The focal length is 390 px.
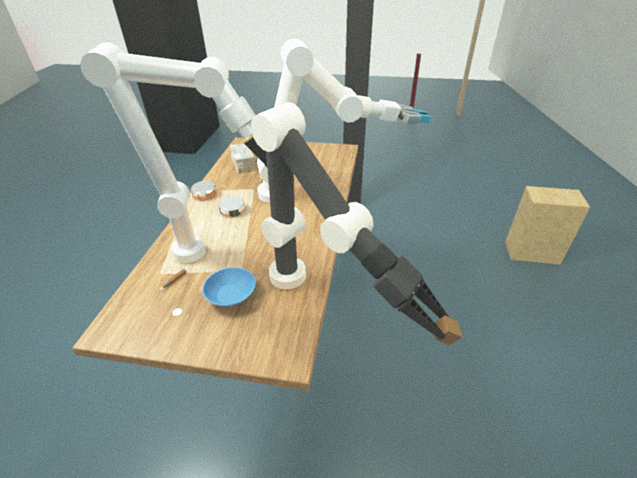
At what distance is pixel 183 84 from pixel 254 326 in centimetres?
57.3

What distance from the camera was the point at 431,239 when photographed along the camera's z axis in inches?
99.04

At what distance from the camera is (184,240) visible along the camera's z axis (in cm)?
106.9

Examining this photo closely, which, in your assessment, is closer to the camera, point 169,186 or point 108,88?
point 108,88

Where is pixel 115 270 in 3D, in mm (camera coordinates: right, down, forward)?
(-1220, 189, 2330)

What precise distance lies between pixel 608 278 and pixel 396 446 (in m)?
1.632

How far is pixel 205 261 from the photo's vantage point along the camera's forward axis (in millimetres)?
1105

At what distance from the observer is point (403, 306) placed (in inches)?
27.86

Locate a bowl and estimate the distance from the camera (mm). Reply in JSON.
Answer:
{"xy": [228, 286], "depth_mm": 1023}

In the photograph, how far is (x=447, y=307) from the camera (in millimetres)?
2070

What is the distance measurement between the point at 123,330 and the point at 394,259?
0.658 metres

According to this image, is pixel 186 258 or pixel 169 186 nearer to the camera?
pixel 169 186

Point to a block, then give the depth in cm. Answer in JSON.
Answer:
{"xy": [449, 330], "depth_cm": 71.8}

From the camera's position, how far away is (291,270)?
3.291ft

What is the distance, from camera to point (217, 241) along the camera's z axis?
1173 millimetres

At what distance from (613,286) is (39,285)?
3260 millimetres

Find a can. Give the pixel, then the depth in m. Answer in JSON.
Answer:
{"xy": [204, 190], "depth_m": 1.332}

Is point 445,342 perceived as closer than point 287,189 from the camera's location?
Yes

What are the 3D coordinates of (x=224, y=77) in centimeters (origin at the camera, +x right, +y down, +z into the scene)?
(-21.1, -36.3, 87.5)

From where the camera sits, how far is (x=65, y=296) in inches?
85.45
